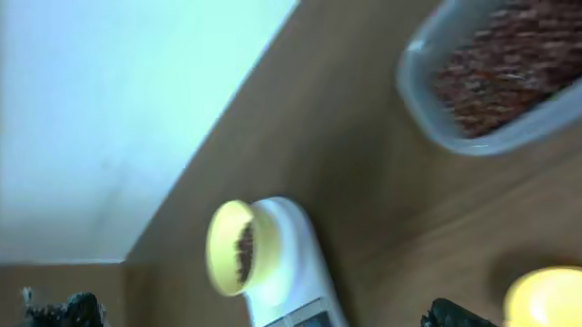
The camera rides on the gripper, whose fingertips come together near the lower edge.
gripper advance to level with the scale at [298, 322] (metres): 0.235
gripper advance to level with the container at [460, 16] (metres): 0.211
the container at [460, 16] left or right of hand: right
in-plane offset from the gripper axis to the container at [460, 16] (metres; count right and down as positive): 0.143, -0.083
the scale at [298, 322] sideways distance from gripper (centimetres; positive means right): 3.7
